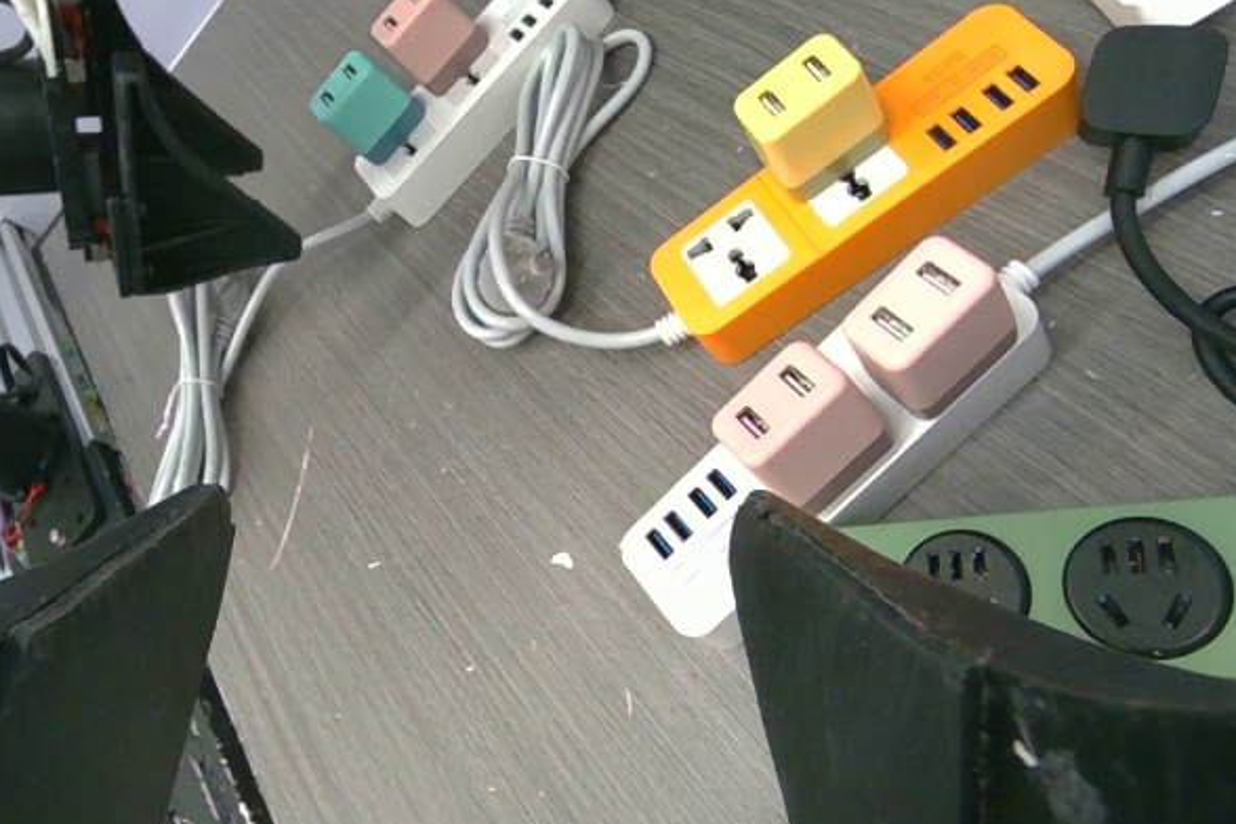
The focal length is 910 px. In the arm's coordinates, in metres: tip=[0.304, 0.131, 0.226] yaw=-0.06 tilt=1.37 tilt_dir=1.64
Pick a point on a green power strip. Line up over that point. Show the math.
Green power strip: at (1125, 564)
Going straight down, the gripper lands at: (810, 679)
Gap right in the image: about 0.096 m
Gap up in the image: about 0.014 m
Image right, in the arm's axes = (cos(yaw), sin(yaw)) = (cos(-0.06), sin(-0.06)) = (0.998, -0.060)
Image up, in the arm's axes = (-sin(yaw), cos(yaw)) = (0.060, 0.998)
Move = gap right * image right + gap up * image up = 0.096 * (0.998, -0.060) + 0.014 * (0.060, 0.998) = (0.097, 0.008) m
Target = tip + move = (0.304, 0.131) + (0.097, 0.008) = (0.401, 0.139) m
Distance to move = sqrt(0.097^2 + 0.008^2) = 0.097 m
Lined up before the move (within 0.02 m)? 0.097 >= 0.02, so no
